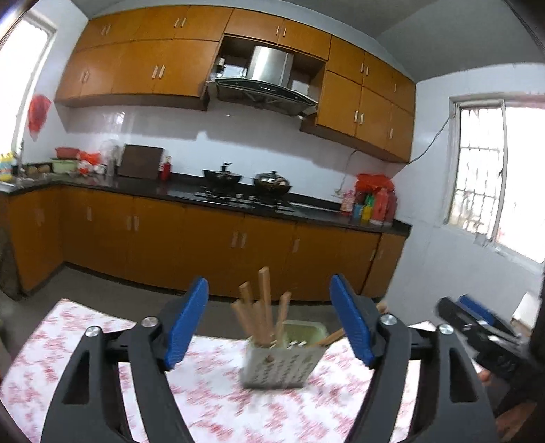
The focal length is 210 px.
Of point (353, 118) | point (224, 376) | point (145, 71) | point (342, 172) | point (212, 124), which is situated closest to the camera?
point (224, 376)

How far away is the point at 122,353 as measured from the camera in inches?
2.40

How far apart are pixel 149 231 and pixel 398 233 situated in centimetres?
206.8

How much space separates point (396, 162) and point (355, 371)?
2.251 m

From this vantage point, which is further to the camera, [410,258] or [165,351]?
[410,258]

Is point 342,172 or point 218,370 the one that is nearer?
point 218,370

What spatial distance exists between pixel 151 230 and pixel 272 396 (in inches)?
52.05

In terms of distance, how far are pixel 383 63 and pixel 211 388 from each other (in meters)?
2.605

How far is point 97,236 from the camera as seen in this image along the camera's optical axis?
1211 mm

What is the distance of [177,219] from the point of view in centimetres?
133.0

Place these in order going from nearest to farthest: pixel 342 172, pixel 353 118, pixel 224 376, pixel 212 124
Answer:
pixel 224 376 → pixel 353 118 → pixel 212 124 → pixel 342 172

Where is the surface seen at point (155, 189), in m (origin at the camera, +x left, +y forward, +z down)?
(0.841, 1.366, -0.232)

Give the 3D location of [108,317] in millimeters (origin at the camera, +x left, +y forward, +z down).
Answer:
(393, 365, 230)

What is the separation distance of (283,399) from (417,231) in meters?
1.947

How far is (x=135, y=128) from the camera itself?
158.1 centimetres

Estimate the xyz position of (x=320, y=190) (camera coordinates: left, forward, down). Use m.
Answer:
(-0.484, 2.106, -0.309)

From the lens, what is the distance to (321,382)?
0.362m

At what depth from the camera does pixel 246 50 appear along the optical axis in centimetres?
146.9

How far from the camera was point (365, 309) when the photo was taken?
89 millimetres

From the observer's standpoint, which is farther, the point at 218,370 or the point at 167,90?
the point at 167,90

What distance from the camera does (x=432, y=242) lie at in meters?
1.501

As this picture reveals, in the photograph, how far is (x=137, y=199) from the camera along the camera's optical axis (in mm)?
1232

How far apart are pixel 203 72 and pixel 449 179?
2199mm
